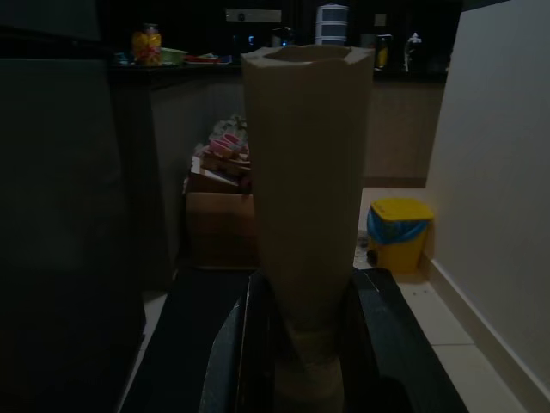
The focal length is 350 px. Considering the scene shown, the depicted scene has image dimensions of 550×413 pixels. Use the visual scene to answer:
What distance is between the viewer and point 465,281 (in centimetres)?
110.9

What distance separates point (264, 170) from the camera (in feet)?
0.23

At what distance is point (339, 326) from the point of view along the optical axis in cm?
8.9

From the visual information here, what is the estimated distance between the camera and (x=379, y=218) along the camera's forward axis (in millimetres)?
1327

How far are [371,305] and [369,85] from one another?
4.7 centimetres

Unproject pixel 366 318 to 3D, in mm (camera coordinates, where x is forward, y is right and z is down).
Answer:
(74, 19, 25)

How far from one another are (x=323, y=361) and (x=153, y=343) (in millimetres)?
1032

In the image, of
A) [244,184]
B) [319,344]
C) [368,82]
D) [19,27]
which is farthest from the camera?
[244,184]

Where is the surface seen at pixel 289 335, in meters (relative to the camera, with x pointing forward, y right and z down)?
(0.090, 0.003, 0.034)

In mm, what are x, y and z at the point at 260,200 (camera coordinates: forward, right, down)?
(74, -3, -1)

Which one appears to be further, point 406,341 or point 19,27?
point 19,27

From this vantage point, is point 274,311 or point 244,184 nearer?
point 274,311

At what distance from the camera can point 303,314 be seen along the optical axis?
3.36 inches

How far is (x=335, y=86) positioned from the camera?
61 mm

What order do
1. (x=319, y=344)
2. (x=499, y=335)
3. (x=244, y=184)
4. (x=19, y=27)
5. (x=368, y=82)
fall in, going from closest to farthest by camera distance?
(x=368, y=82) → (x=319, y=344) → (x=19, y=27) → (x=499, y=335) → (x=244, y=184)

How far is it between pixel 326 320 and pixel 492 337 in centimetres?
112.0

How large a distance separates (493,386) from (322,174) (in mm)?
1128

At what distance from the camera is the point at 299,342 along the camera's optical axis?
90 millimetres

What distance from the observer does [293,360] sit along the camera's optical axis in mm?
93

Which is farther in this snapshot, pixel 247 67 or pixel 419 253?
pixel 419 253

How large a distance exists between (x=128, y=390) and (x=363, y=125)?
1011mm

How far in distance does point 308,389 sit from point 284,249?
4.7 centimetres

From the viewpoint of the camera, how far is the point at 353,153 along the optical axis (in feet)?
0.23
